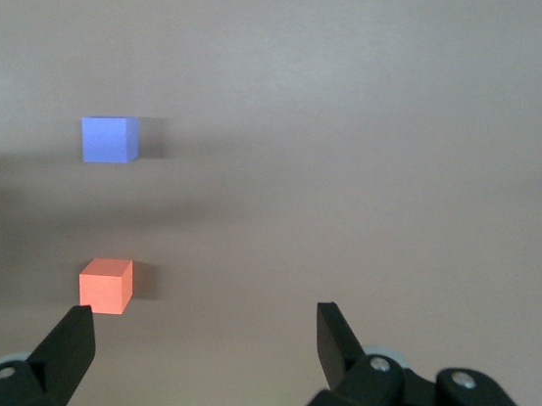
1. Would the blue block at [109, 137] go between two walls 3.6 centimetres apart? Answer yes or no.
No
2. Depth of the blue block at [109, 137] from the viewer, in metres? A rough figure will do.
Around 0.50 metres
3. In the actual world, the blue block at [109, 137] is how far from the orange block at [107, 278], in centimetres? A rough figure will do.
Around 21 centimetres
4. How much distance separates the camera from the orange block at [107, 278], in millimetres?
Around 548 millimetres
